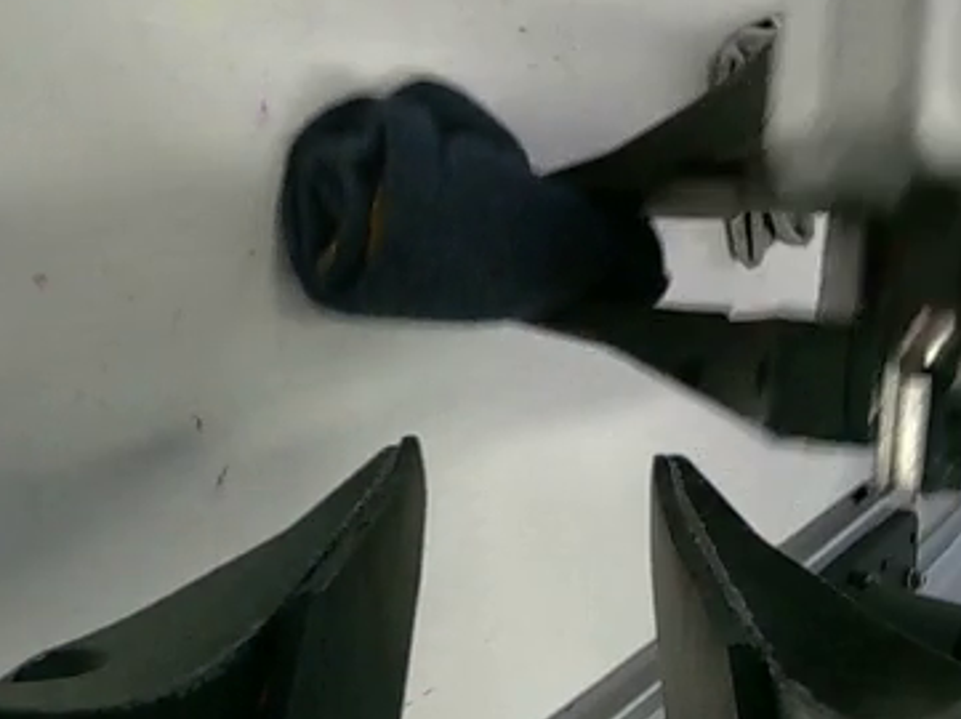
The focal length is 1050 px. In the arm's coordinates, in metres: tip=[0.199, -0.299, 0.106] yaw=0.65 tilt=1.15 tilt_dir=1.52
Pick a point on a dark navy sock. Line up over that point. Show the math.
Dark navy sock: pixel (416, 214)
Where the gripper would land: (152, 403)
Offset right in the picture ≈ 0.034 m
Offset up in the picture ≈ 0.038 m
Picture right, in the arm's axes = (cos(yaw), sin(yaw)) = (cos(0.65), sin(0.65)) = (0.796, 0.605)
Picture up, in the arm's axes = (-sin(yaw), cos(yaw)) = (-0.605, 0.796)
Move = offset right × picture right + offset up × picture up = 0.034 × (0.796, 0.605) + 0.038 × (-0.605, 0.796) = (0.004, 0.051) m
New position = tip + move = (0.199, -0.299) + (0.004, 0.051) = (0.203, -0.248) m
Length of the move = √(0.004² + 0.051²) = 0.051 m
Lined up already (within 0.02 m)? 0.051 ≥ 0.02, so no
